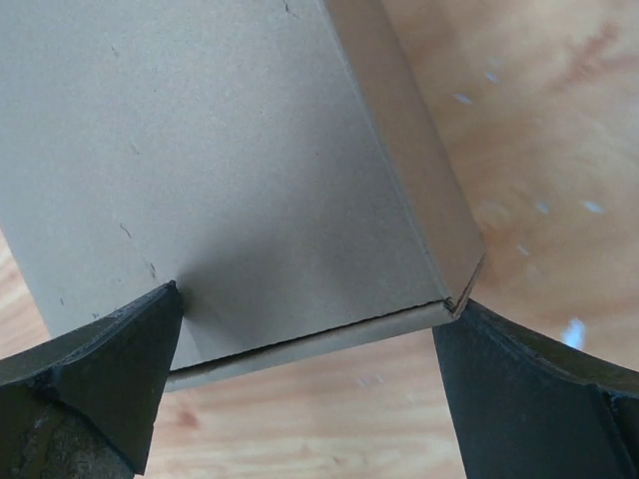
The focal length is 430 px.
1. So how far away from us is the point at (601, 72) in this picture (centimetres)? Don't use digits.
thirteen centimetres
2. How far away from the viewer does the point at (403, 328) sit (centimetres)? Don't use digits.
eleven centimetres
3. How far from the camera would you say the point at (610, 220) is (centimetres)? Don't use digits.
fourteen centimetres
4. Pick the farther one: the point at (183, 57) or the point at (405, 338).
the point at (405, 338)
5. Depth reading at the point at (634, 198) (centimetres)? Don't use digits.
thirteen centimetres
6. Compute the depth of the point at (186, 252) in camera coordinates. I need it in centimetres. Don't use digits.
fourteen centimetres
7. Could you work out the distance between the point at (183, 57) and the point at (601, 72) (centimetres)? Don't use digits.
twelve centimetres
